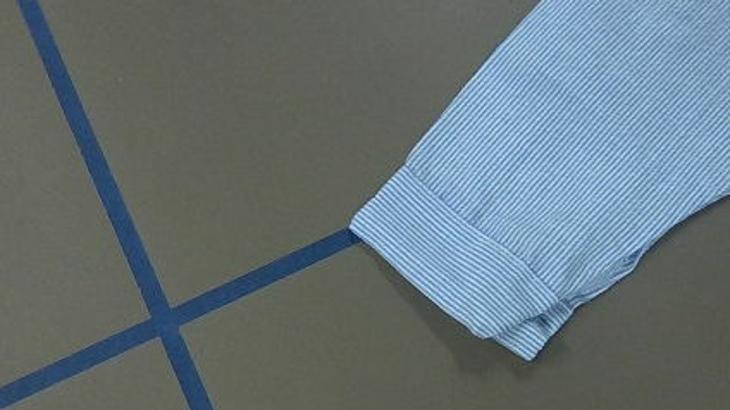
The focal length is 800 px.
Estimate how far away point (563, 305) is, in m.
0.402
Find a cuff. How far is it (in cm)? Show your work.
Location: (463, 269)
Edge pixels: (375, 196), (546, 338)
Span in the image = sqrt((546 - 375)^2 + (338 - 196)^2) = 222 px
Physical span ≈ 11.2 cm
Distance from the camera = focal length * physical span / span in the image = 800 * 11.2 / 222 = 40.4 cm
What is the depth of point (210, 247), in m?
0.406
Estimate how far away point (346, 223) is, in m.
0.412
